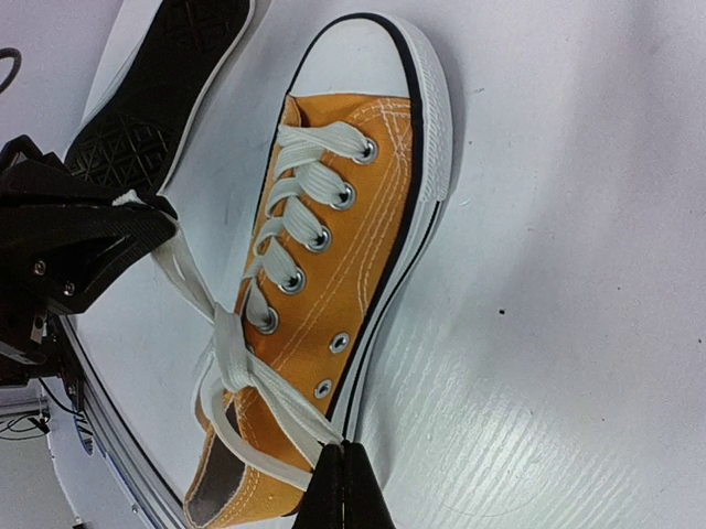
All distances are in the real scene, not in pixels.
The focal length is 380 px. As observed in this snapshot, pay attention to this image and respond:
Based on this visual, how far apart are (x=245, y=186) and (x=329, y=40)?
115 mm

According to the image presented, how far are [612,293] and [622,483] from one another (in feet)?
0.254

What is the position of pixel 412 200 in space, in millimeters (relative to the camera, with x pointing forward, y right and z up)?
(132, 23, 23)

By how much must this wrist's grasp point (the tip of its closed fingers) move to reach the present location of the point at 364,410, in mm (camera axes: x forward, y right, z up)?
(83, 7, -20)

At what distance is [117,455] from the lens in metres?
0.352

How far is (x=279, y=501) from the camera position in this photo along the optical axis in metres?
0.144

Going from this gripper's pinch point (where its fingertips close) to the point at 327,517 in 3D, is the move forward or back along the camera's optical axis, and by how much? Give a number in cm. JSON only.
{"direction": "back", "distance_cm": 3.2}

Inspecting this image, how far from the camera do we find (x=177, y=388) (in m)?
0.279

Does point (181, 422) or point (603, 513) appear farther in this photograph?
point (181, 422)

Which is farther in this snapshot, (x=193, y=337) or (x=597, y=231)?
(x=193, y=337)

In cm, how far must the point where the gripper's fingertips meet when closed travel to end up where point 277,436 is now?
4.4

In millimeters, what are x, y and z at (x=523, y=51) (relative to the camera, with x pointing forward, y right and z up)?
(132, 76, 91)

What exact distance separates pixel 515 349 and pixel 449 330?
0.029 metres

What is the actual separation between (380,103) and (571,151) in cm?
7.6

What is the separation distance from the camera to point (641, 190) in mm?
108

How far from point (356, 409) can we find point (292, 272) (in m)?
0.084

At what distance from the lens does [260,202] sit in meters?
0.170

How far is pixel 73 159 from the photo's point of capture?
235 mm

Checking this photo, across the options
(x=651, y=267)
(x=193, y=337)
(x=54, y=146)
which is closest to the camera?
(x=651, y=267)

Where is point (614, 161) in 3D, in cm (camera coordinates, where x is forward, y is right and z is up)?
(11.4, 10.0, 3.9)

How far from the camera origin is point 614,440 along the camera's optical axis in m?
0.110

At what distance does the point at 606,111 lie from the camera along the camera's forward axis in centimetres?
11.4

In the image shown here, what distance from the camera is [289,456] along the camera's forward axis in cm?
12.7

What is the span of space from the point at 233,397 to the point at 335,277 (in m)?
0.057

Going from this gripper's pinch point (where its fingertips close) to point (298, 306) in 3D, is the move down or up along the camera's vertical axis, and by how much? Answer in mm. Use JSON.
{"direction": "up", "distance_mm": 37}

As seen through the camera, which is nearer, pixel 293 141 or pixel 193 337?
pixel 293 141

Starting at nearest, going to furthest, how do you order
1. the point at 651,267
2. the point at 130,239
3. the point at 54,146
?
the point at 651,267 → the point at 130,239 → the point at 54,146
